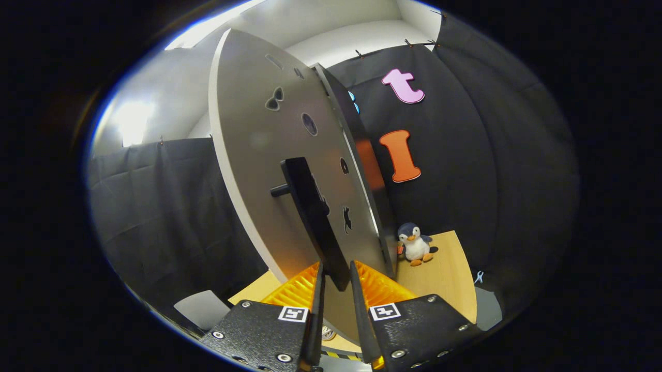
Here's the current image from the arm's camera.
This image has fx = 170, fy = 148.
From the viewpoint of this photo, pixel [407, 214] is 778 mm away.
Relative to the camera, the wooden tabletop at [447, 279] sits at a depth of 375 mm.
As the crow flies, the toy penguin at [414, 244] to the wooden tabletop at [447, 279] is 202 mm.
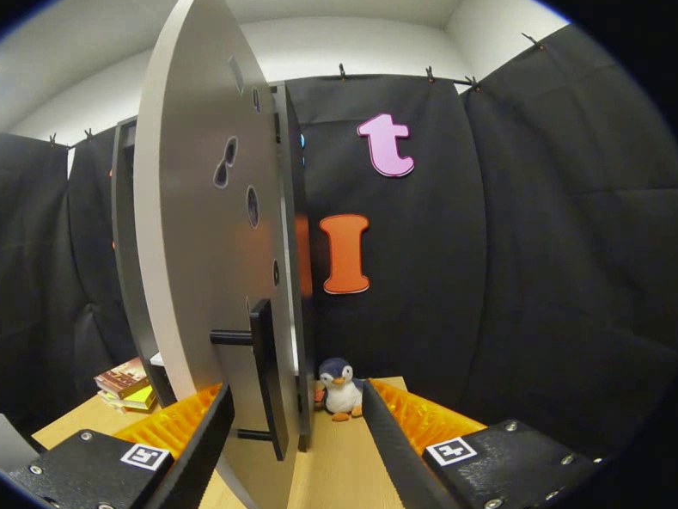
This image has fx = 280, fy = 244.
From the viewpoint of this photo, the wooden tabletop at [342, 474] is 392 mm away.
Relative to the camera, pixel [434, 174] sits at a depth of 818 mm.
As the crow flies, the wooden tabletop at [342, 474] to pixel [434, 174] is 932 mm.
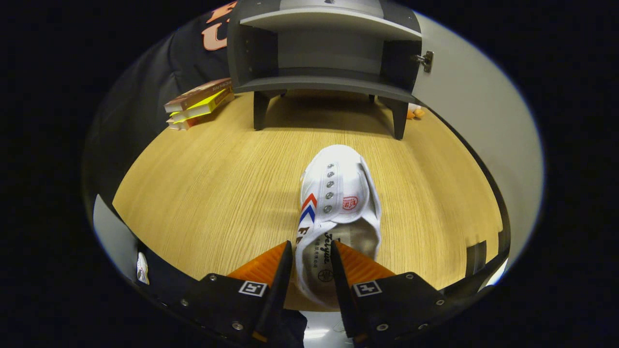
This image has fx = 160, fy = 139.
From the viewpoint of this photo, pixel [255, 210] is 180 mm away.
Relative to the camera, pixel [374, 140] sits at a depth of 280 mm.
As the crow flies, pixel [412, 114] to pixel [197, 144] is 572 mm.
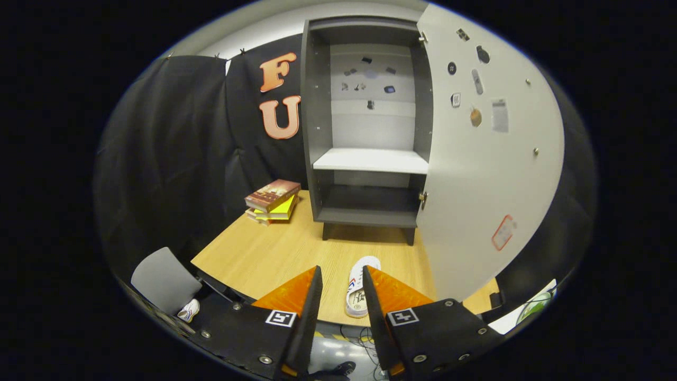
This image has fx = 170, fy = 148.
From the viewpoint of this photo, the grey shoe cabinet at [318, 132] is 459 mm away.
Relative to the camera, the white shelf at [370, 160] sits at a depth of 483 mm.
As the crow flies, the wooden table at [254, 254] to the white shelf at [370, 160] is 502 mm.
